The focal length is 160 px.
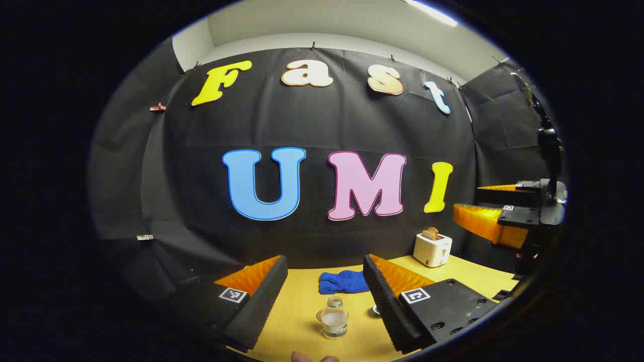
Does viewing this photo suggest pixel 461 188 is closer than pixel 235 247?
No

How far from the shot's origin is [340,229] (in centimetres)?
64.8

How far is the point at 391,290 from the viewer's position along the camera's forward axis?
0.247 feet

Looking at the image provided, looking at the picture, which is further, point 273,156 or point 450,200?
point 450,200

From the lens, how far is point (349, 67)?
0.60m

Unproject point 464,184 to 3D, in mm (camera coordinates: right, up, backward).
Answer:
(828, -4, -707)

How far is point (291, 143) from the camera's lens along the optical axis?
588mm

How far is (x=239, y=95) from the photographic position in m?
0.55

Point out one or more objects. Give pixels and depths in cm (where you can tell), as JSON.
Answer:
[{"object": "wood table", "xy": [302, 301], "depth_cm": 44.8}, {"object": "water bottle", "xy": [334, 318]}]

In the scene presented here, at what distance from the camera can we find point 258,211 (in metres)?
0.58

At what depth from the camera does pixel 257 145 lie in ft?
1.87

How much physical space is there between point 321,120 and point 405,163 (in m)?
0.42

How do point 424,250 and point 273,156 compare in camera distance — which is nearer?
point 273,156

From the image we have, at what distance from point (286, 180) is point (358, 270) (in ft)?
1.94

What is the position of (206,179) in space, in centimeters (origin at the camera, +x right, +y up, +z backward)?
(-50.2, 2.4, -55.1)

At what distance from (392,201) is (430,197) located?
0.800 feet

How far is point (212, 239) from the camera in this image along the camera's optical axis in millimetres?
578

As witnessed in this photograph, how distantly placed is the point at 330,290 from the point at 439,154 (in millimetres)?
886
